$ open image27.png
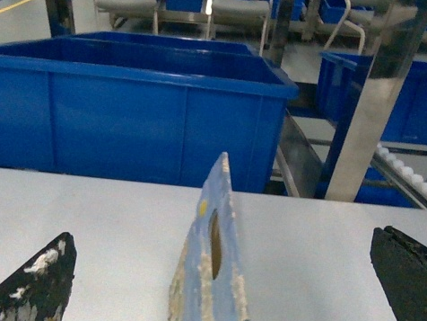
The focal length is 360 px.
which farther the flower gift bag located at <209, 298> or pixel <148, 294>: pixel <148, 294>
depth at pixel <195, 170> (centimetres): 52
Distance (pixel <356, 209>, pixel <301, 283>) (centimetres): 14
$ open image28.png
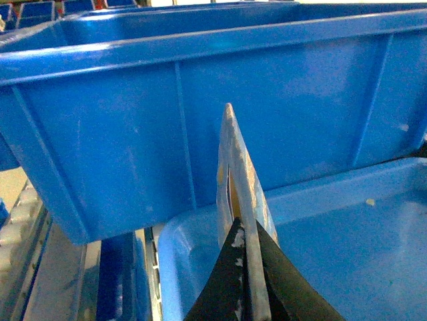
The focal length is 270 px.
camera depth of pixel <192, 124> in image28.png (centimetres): 22
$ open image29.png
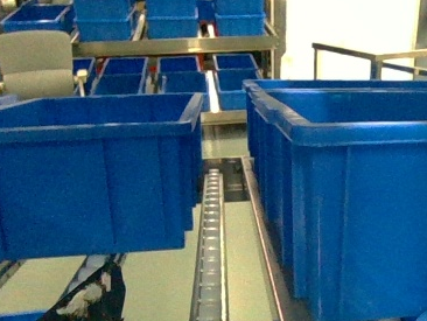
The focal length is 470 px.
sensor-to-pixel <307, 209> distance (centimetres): 37
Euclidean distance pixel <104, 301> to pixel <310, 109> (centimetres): 61
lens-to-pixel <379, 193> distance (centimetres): 35
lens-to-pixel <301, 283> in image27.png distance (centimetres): 36
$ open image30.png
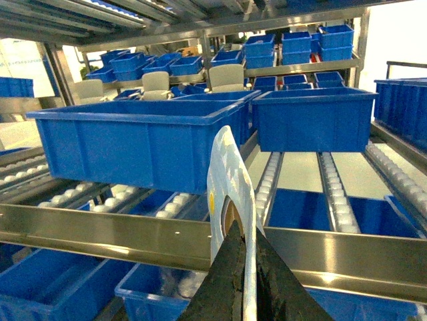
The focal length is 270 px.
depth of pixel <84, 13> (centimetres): 93
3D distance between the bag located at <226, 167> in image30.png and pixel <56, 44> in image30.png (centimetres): 137
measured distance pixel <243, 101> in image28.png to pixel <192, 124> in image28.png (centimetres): 5
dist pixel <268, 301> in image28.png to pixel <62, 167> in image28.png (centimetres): 19
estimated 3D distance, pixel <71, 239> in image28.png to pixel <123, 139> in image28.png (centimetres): 11
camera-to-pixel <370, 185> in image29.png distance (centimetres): 35
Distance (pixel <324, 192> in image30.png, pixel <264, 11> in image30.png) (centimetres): 78
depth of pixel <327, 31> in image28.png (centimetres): 21
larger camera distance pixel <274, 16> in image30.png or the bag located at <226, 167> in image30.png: pixel <274, 16> in image30.png
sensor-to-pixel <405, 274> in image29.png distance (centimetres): 37
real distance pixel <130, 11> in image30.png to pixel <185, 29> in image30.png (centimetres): 28
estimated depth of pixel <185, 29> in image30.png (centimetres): 120
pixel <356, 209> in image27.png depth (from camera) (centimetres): 45
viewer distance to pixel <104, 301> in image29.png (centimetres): 9
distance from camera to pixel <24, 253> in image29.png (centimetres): 62
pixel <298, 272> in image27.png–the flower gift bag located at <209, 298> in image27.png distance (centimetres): 20
